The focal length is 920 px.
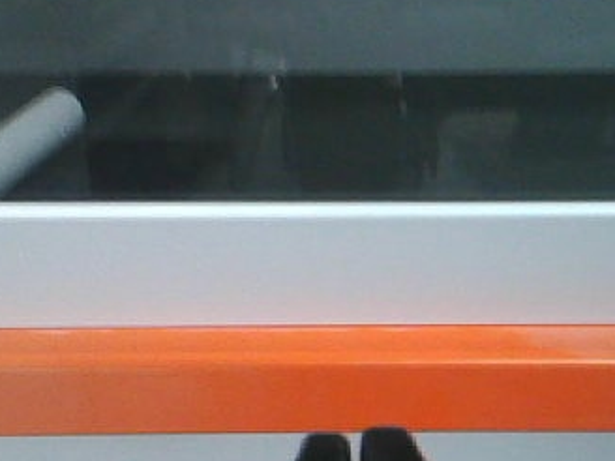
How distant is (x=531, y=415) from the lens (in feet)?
0.821

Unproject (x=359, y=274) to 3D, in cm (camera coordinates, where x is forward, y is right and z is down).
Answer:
(26.0, 1.5, 1.3)

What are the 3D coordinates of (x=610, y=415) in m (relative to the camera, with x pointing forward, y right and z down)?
(0.250, 0.084, 0.051)

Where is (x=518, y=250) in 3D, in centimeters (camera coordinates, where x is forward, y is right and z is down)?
(25.6, 5.9, 0.6)

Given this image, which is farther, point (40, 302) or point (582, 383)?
point (40, 302)

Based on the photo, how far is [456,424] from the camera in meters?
0.252

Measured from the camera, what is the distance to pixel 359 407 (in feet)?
0.824

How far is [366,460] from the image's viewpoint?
0.105 m

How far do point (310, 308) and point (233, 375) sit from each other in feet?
0.101

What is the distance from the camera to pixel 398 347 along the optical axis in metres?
0.255

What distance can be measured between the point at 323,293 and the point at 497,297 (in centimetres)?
5.0

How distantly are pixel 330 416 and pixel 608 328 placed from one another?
0.085 meters

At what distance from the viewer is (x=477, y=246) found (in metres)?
0.255

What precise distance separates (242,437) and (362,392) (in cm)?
4.9

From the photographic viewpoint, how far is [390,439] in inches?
4.43

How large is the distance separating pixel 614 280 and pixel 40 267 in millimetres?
163

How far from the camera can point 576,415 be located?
0.250 meters

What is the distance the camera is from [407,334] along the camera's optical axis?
10.29 inches

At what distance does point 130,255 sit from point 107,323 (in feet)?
0.078
